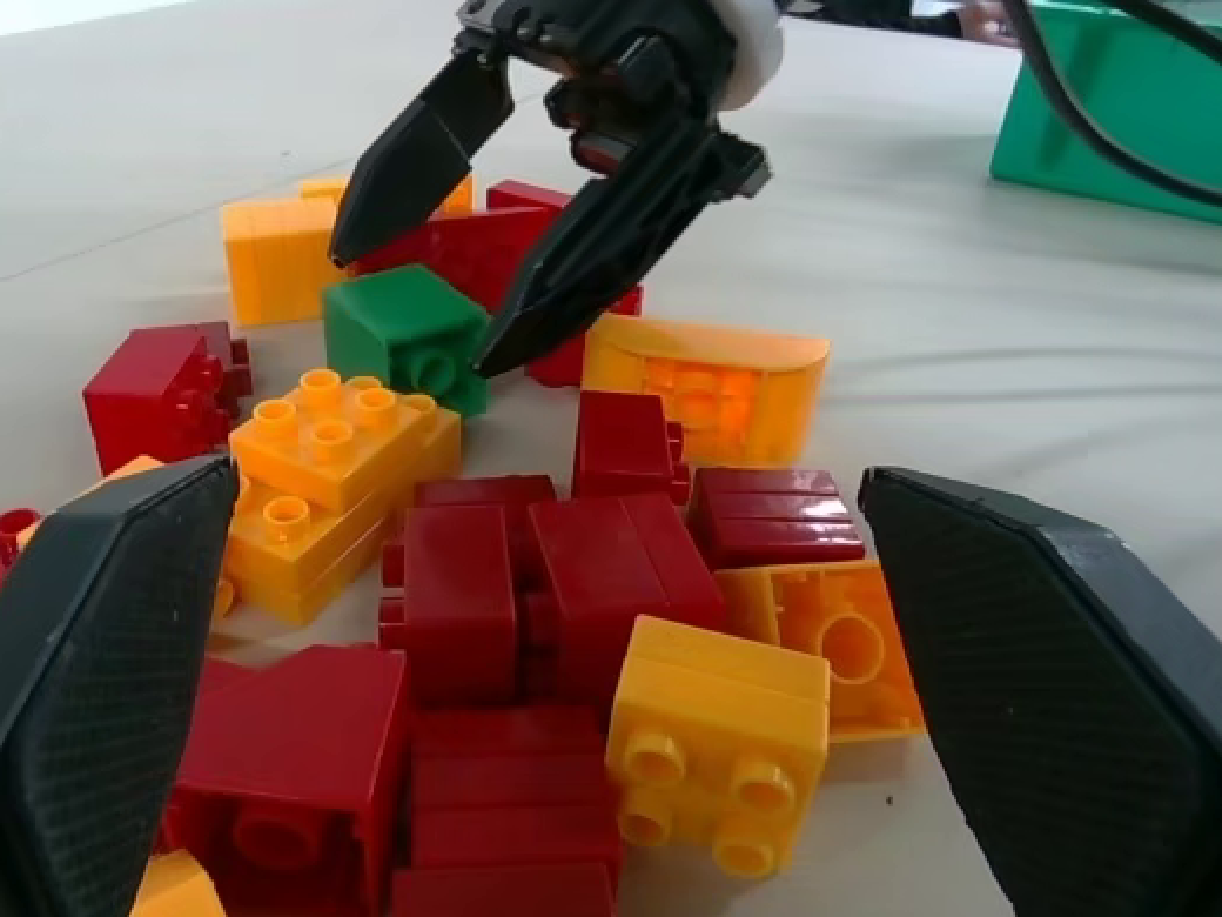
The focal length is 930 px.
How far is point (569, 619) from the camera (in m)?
0.152
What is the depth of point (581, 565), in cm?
16.3
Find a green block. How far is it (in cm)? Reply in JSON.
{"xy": [400, 328], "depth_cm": 23.7}
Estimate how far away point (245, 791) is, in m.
0.122
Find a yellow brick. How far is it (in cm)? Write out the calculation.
Location: (717, 715)
Opposite edges: (611, 725), (819, 777)
Apparent size = √((819 − 611)² + (777 − 725)²) = 214 px
Actual size ≈ 3.0 cm
Distance = focal length × actual size ÷ apparent size = 930 × 3.0 ÷ 214 = 13.0 cm
